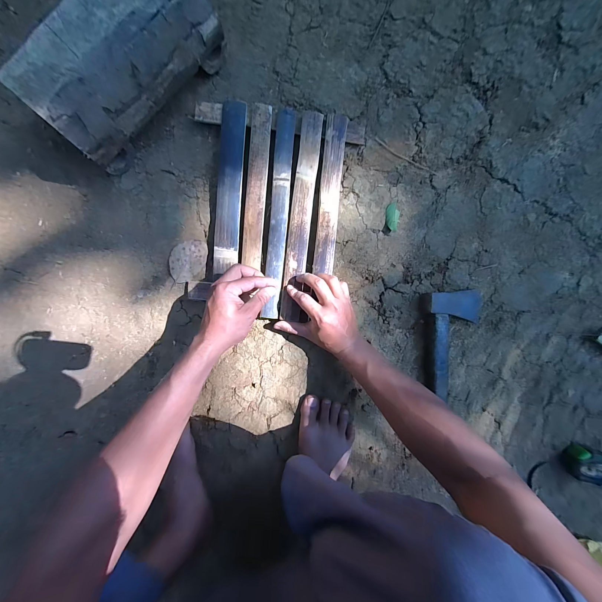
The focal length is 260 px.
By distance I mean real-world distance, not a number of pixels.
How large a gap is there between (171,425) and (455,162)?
0.621 metres

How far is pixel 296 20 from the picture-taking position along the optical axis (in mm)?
458

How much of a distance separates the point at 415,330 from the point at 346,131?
0.381 meters

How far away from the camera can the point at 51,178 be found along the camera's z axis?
0.451 metres

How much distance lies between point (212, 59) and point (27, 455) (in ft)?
2.569

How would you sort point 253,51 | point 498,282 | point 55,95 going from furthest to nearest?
point 498,282 > point 253,51 > point 55,95

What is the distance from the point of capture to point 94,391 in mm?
483

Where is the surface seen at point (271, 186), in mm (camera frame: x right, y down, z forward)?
(-51, -196, 444)

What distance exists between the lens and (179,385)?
1.039 feet

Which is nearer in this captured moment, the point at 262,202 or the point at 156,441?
the point at 156,441

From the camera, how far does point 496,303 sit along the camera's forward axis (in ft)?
1.684

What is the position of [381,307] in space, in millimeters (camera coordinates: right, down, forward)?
(154, 12, 498)

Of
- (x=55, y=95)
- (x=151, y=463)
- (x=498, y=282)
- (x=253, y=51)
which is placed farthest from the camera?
(x=498, y=282)

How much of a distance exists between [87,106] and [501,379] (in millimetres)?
828

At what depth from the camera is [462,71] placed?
469 mm

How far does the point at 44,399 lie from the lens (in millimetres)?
479

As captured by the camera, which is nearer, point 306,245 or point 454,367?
point 306,245

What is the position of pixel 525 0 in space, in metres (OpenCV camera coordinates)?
(0.400, -0.536, 0.464)

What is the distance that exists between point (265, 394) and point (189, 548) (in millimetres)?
261

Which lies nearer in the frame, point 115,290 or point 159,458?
point 159,458

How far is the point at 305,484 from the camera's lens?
34.6 centimetres

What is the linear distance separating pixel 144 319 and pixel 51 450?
0.312m

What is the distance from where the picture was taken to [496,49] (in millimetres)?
466
